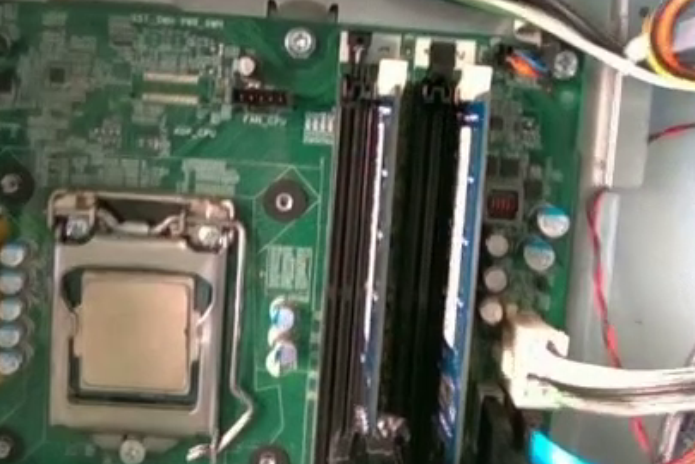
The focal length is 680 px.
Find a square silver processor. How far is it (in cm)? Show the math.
Location: (132, 342)
Endpoints: (131, 394), (135, 272)
Size in the image = √((135 - 131)² + (394 - 272)²) = 122 px
Physical size ≈ 3.4 cm
Depth = focal length × physical size / size in the image = 680 × 3.4 / 122 = 19.0 cm
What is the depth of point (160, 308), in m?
0.185
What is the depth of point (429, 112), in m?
0.176
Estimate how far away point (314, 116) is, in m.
0.187
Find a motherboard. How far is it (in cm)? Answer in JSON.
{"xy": [95, 279], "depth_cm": 18.4}
